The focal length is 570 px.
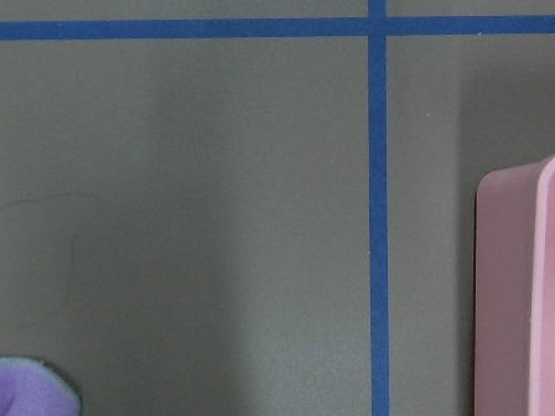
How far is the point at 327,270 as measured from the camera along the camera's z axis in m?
0.316

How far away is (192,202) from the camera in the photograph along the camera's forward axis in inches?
12.44

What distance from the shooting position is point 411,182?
0.311 m

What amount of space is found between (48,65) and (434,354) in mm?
264

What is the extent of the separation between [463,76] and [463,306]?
127mm

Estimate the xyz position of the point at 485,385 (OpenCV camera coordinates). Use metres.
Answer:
(0.104, 0.089, 0.288)

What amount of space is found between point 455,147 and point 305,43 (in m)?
0.100

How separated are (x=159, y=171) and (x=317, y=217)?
0.090m

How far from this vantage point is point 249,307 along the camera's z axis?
1.049 ft

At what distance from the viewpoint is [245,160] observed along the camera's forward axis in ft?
1.027

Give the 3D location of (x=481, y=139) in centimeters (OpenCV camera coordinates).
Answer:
(11.1, -3.8, 30.7)

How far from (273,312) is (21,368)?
13.9 cm

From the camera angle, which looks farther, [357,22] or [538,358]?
[357,22]

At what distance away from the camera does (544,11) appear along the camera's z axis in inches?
11.82

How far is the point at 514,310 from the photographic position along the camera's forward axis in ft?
0.787

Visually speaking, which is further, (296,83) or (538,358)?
(296,83)

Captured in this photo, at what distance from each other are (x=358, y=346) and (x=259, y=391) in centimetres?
6.0

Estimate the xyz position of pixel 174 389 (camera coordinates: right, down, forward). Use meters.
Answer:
(-0.057, 0.100, 0.325)

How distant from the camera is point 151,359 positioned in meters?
0.324

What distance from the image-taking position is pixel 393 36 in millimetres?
304
